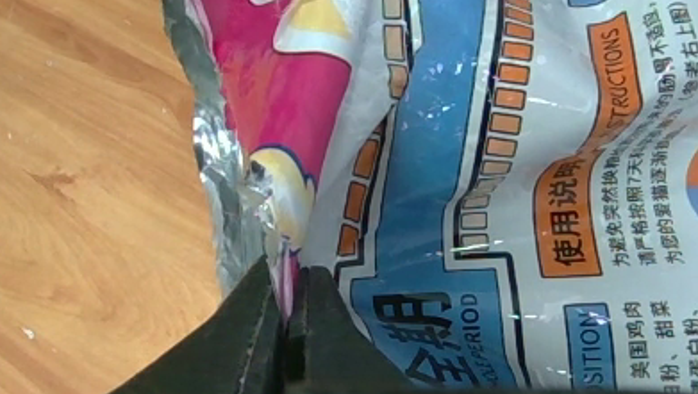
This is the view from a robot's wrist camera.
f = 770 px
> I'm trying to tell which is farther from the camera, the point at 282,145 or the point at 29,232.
the point at 29,232
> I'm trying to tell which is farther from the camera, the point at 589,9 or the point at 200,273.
the point at 200,273
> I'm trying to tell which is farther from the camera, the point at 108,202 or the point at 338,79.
the point at 108,202
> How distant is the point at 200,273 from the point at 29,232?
about 90 mm
